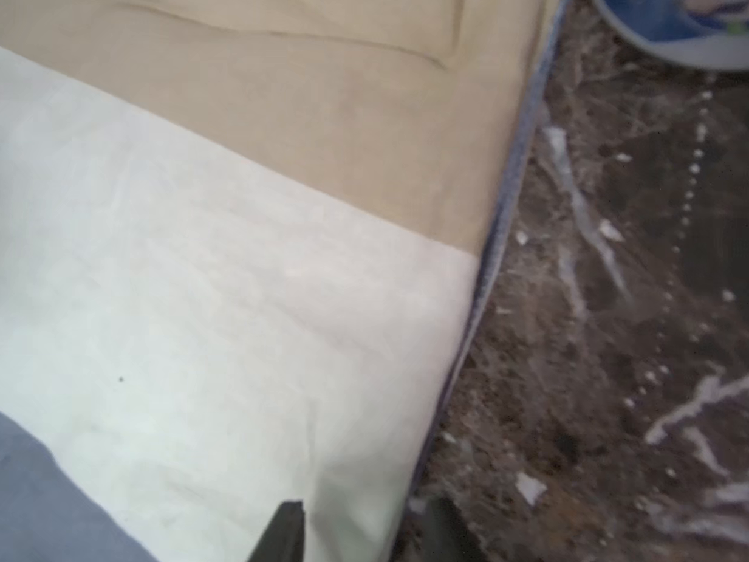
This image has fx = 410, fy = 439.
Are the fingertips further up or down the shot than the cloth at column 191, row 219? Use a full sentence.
The fingertips are further down in the shot.
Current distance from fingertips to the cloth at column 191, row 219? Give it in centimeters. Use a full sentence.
The straight-line distance between the gripper tips and the cloth is 8.8 cm.
